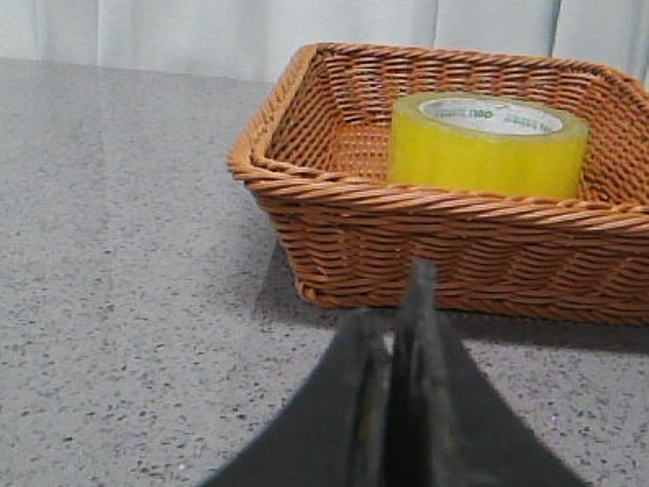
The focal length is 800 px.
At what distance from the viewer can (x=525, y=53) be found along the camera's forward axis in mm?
757

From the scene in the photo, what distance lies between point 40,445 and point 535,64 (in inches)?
18.08

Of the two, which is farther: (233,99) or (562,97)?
(233,99)

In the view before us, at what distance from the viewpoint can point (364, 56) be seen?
60.6cm

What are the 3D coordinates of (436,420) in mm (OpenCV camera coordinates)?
(11, 18, 82)

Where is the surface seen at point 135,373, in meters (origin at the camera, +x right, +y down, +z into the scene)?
(-0.069, 0.047, 0.309)

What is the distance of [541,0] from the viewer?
28.96 inches

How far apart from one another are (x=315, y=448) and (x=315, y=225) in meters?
0.245

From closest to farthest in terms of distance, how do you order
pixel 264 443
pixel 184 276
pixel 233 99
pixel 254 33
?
1. pixel 264 443
2. pixel 184 276
3. pixel 233 99
4. pixel 254 33

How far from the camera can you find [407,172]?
429 mm

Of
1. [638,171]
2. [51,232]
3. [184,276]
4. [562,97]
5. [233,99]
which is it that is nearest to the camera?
[184,276]

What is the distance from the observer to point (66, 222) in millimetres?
437

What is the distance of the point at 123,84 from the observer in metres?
0.735

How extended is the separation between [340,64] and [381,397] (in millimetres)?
529

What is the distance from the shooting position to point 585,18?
0.734 meters

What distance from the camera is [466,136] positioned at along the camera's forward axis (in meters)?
0.399

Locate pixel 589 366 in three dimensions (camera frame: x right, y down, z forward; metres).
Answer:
(0.108, 0.050, 0.325)

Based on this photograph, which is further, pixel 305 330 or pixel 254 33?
pixel 254 33

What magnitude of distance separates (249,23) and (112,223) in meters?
0.385

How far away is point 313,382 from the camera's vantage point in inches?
3.71

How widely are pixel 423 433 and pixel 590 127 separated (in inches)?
20.60

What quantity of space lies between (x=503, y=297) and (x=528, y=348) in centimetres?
2.4

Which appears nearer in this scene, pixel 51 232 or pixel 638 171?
pixel 51 232
